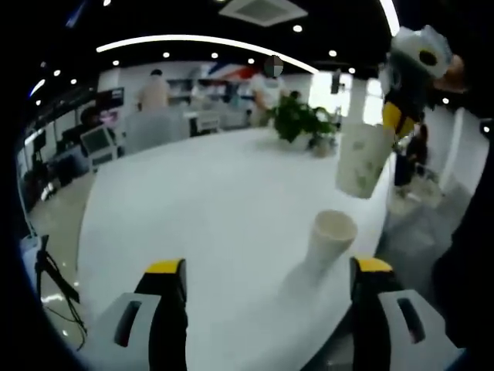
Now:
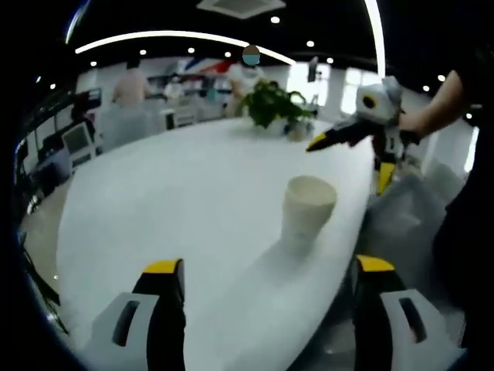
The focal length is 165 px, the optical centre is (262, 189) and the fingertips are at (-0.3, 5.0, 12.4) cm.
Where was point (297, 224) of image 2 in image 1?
[322, 252]
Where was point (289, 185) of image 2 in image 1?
[317, 220]
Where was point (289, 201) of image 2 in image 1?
[317, 233]
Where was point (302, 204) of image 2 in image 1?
[328, 237]
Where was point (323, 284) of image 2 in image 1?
[337, 302]
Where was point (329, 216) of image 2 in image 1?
[350, 247]
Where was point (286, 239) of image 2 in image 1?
[310, 263]
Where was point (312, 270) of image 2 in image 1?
[329, 291]
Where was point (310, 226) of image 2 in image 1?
[332, 253]
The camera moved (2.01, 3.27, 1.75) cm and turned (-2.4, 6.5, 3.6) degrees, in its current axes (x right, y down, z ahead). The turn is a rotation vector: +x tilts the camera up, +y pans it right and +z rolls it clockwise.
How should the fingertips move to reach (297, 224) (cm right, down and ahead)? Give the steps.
Same point in image 1: (322, 252)
Lens distortion: too large to triangulate
Depth ≈ 21.2 cm
Right of the camera ≈ 4.6 cm
Down from the camera ≈ 4.7 cm
Offset = (right, down, depth) - fingertips = (4.6, 4.7, 21.2) - (-0.3, 5.0, 12.4) = (4.9, -0.3, 8.8) cm
Between the fingers? no
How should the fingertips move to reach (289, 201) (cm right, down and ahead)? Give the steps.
Same point in image 1: (317, 233)
Lens distortion: too large to triangulate
Depth ≈ 21.0 cm
Right of the camera = (x - centre x) · depth / focal length = (289 - 262) · 21.0 / 165 = 3.4 cm
Down from the camera = (y - centre y) · depth / focal length = (201 - 189) · 21.0 / 165 = 1.5 cm
Offset = (right, down, depth) - fingertips = (3.4, 1.5, 21.0) - (-0.3, 5.0, 12.4) = (3.7, -3.5, 8.6) cm
Between the fingers? no
